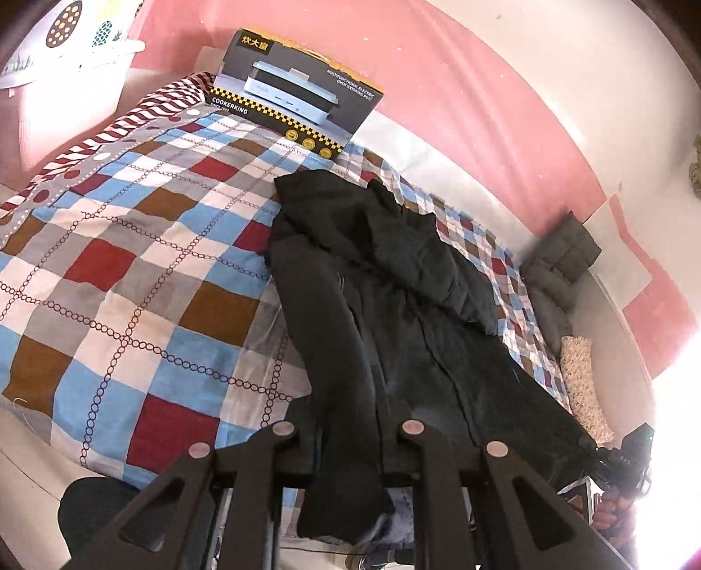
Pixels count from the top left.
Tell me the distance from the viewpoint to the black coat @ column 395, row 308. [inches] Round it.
16
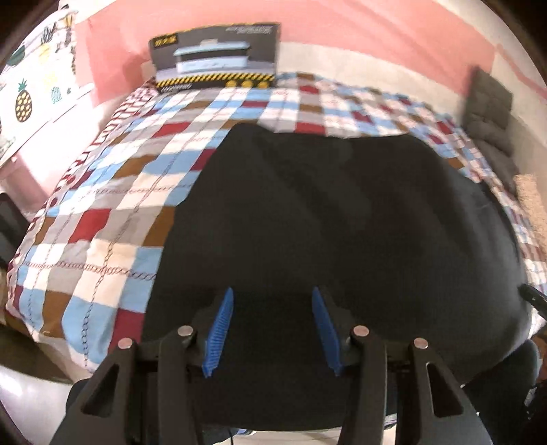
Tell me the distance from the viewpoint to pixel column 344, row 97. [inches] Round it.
22
